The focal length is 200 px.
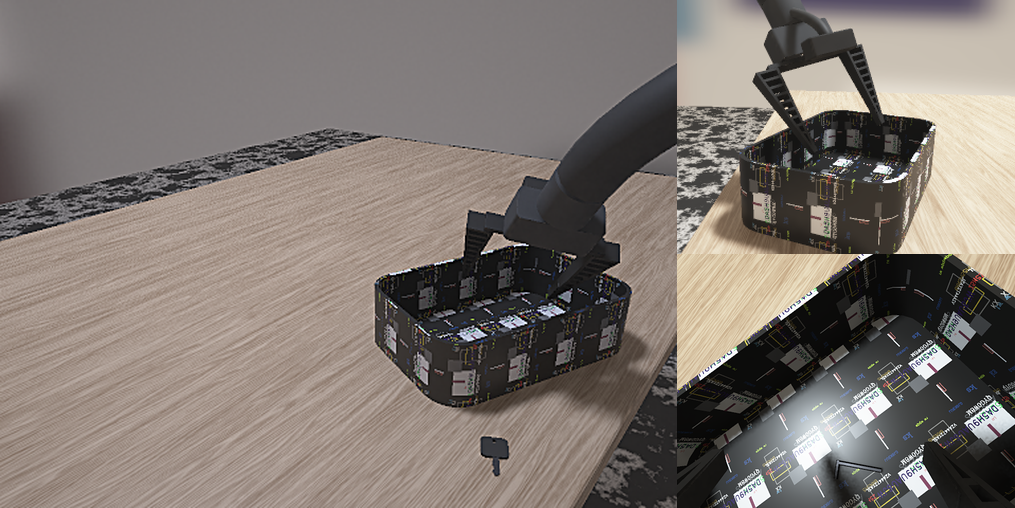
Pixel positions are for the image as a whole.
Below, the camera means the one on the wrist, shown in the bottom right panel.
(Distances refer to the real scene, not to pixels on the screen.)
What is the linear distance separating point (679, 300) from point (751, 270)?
12.2 centimetres

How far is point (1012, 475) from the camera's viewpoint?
14.8cm

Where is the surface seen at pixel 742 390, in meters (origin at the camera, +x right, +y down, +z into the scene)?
(-0.091, 0.009, 0.172)

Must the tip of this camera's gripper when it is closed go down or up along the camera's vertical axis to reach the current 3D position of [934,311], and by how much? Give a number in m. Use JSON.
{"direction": "up", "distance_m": 0.099}

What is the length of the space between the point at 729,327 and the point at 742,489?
0.636ft

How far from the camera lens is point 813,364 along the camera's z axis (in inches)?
8.14

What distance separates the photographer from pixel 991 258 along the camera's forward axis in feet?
0.682

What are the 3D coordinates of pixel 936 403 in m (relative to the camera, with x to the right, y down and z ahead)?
(0.080, 0.020, 0.174)

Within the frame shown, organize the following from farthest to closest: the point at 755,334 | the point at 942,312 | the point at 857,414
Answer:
the point at 857,414, the point at 942,312, the point at 755,334

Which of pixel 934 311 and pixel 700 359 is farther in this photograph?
pixel 700 359

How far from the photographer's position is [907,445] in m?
0.169

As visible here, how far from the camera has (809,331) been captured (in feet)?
0.536

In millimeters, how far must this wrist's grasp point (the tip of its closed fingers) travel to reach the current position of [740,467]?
138

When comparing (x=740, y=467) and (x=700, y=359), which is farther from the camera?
(x=700, y=359)

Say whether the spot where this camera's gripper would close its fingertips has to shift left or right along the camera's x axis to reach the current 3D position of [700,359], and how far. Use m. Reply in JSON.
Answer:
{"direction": "left", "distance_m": 0.175}

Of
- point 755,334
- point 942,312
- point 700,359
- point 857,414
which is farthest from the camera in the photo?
point 700,359

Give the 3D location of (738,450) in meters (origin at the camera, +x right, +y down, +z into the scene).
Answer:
(-0.109, 0.070, 0.200)

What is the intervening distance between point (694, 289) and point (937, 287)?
1.109 ft

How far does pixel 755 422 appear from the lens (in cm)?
20.5

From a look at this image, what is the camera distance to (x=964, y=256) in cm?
21.5

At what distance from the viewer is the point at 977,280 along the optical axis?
0.115 metres

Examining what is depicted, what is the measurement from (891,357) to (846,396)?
2.34 inches

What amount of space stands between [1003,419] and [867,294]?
0.153 meters

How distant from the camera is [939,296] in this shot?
0.494 feet

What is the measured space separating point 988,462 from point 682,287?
445mm

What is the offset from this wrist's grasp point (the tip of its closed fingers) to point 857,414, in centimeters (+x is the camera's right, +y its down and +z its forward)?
(2.2, -0.7, 8.1)
